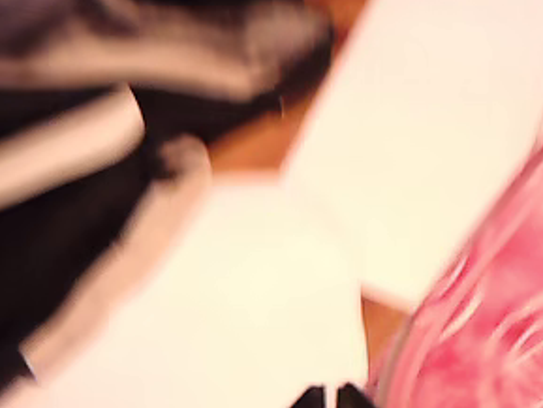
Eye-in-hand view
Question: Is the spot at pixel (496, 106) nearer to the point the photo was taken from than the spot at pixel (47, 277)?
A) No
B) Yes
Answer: A) No

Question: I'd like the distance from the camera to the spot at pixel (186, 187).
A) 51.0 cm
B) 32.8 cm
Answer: B) 32.8 cm

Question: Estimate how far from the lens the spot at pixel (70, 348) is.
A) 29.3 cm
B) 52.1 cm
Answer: A) 29.3 cm

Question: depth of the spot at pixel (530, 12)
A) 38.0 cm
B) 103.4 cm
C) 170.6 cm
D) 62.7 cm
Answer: A) 38.0 cm

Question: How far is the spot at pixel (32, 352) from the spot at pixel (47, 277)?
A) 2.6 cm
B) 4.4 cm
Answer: A) 2.6 cm

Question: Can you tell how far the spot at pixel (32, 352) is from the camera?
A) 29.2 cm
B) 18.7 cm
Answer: A) 29.2 cm

